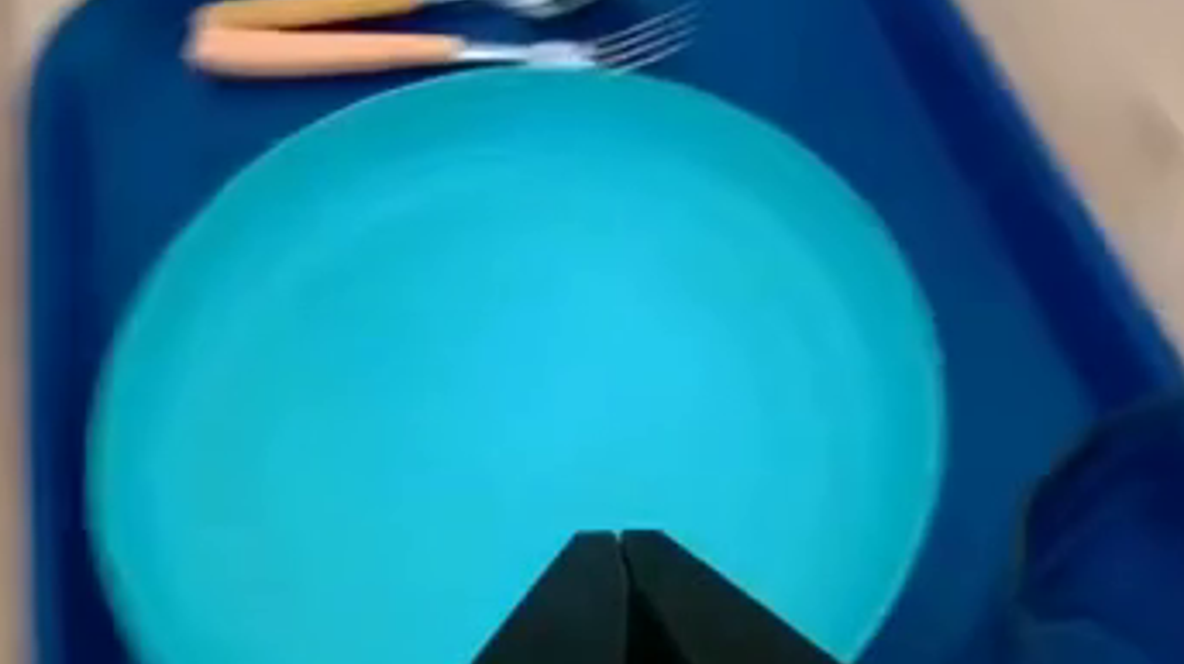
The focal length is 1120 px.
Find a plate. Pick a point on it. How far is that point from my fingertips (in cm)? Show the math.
Where the fingertips would meet: pixel (612, 572), depth ≈ 10.9 cm
Plate: pixel (524, 321), depth ≈ 37.1 cm
Ahead = object depth - fingertip depth = 37.1 - 10.9 = 26.2 cm
Right of the fingertips ≈ -0.4 cm
Down from the fingertips ≈ -3.9 cm
Distance = √(ahead² + right² + down²) = √(26.2² + (-0.4)² + (-3.9)²) = 26.5 cm
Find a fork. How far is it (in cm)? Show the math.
Pixel: (242, 53)
Edge pixels: (187, 57), (689, 36)
Size in pixels = √((689 - 187)² + (57 - 36)²) = 502 px
Actual size ≈ 20.4 cm
Distance from the camera = focal length · actual size / size in pixels = 1120 · 20.4 / 502 = 45.5 cm
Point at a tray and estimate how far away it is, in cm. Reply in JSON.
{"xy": [838, 49], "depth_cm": 42.6}
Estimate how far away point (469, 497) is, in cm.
34.3
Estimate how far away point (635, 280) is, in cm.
37.2
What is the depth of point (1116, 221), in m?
0.38
